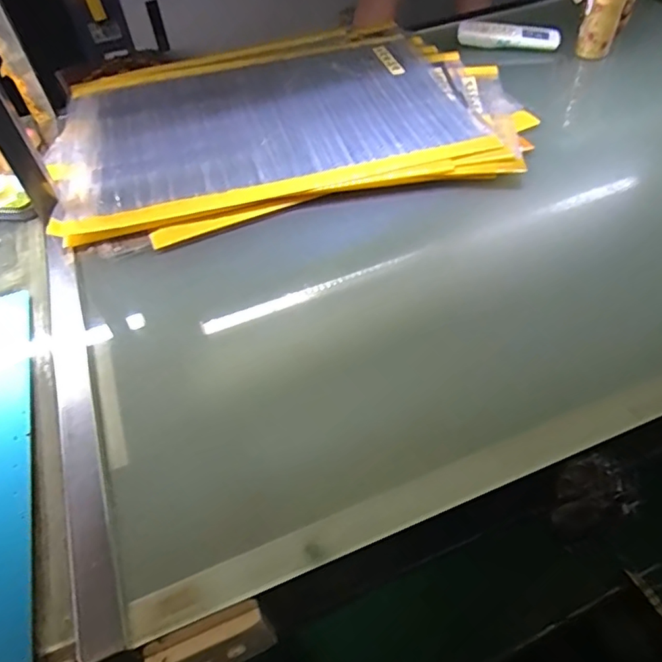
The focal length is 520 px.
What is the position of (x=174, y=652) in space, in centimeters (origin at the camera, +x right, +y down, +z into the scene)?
(-11.2, 23.0, 37.5)

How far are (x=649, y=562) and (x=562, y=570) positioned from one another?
140 millimetres

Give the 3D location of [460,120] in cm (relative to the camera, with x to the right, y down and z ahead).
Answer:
(17.6, -28.7, 71.1)

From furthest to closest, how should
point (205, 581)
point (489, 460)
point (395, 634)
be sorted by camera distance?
point (395, 634), point (489, 460), point (205, 581)

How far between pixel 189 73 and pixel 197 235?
417 millimetres

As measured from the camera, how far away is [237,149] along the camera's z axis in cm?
70.3

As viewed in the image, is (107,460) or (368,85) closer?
(107,460)

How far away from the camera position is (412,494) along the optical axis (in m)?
0.40

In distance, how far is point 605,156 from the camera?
0.94 m

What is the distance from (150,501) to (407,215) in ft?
1.45

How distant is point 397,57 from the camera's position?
851mm

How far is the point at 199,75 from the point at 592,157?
2.288 feet

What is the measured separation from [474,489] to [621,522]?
2.204 ft

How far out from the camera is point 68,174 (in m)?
0.68

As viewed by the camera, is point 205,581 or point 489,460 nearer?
point 205,581

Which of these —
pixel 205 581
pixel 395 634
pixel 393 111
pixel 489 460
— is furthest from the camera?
pixel 395 634

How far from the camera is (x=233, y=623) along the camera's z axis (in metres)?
0.38

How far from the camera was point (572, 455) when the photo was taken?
16.52 inches

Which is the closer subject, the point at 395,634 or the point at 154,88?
the point at 154,88

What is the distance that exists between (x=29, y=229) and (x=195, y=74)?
0.41 meters

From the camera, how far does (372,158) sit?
66.6cm

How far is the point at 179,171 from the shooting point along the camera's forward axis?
67.1 centimetres

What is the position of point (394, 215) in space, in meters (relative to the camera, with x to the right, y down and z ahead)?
(0.078, -0.142, 0.644)
